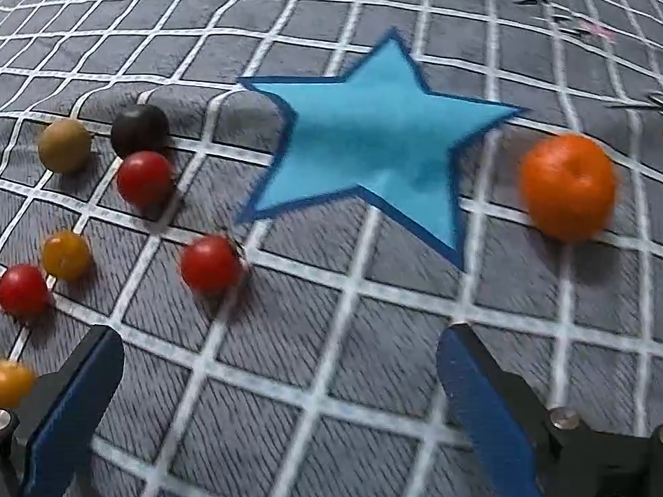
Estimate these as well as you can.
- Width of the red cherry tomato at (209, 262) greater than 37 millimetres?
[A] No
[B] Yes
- A
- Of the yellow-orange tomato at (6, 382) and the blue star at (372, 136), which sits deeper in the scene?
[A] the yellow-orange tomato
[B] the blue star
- B
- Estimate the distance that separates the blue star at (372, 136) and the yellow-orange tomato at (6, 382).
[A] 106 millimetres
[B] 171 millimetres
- B
